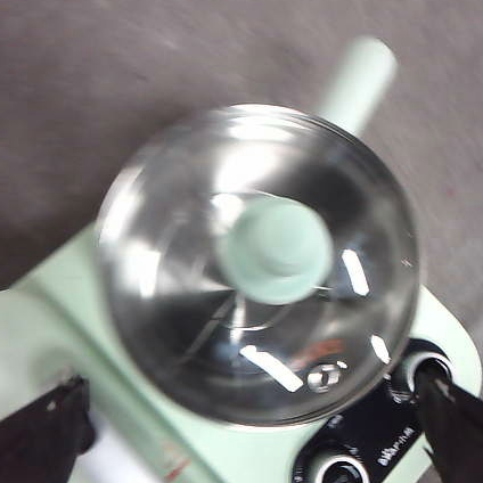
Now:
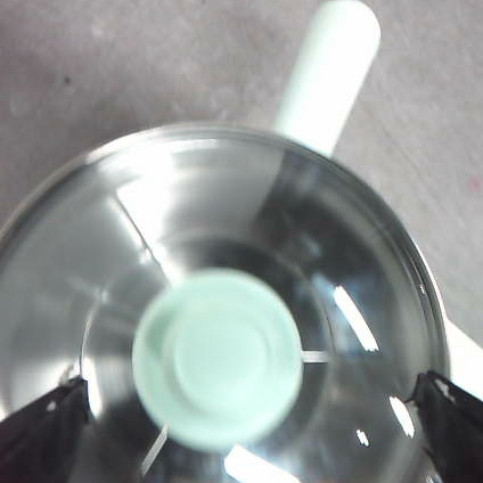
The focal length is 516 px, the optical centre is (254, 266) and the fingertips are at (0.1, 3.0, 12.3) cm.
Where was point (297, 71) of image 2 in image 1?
[333, 85]
